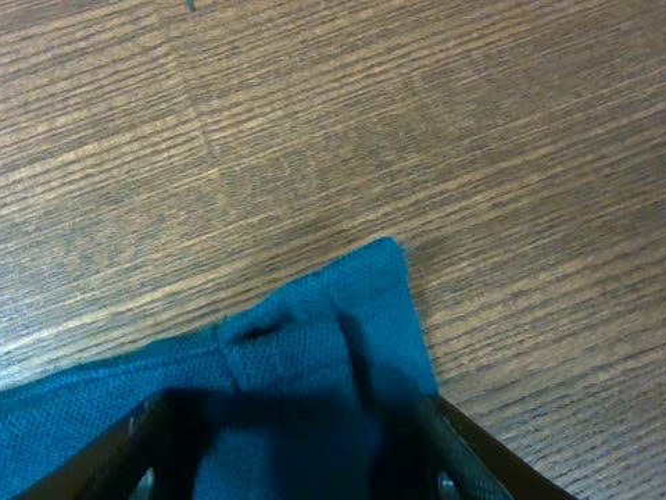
- I'd like the distance from the camera to the surface at (178, 50).
- Roughly 5.0 inches from the viewpoint.
- How far back from the lens is the surface at (527, 374)?
- It's 4.2 inches away.
- distance from camera to the surface at (275, 472)?
- Around 3.9 inches.
- How far does the camera sit from the surface at (27, 85)?
- About 4.8 inches from the camera.
- Tell me the distance from the camera to the surface at (221, 149).
- 4.7 inches, roughly.
- Depth check: is the surface at (421, 78) in front of the surface at (178, 332) from the camera's point of view? Answer yes or no.
- No.
